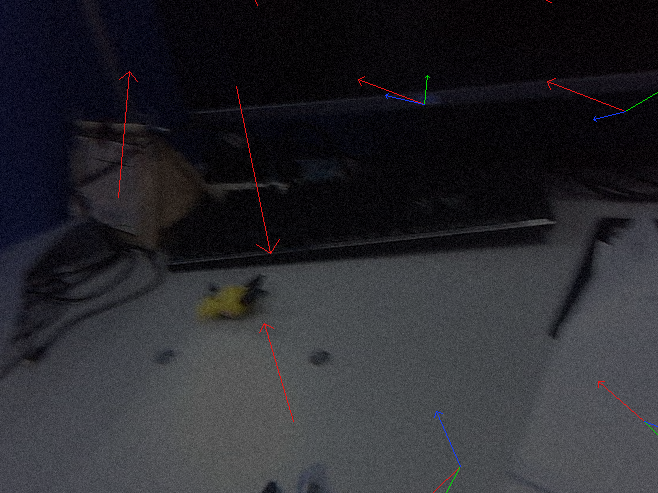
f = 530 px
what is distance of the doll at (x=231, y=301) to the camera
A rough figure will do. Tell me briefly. 52 cm from the camera.
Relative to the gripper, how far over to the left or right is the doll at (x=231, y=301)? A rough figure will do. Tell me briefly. That's 10 cm left.
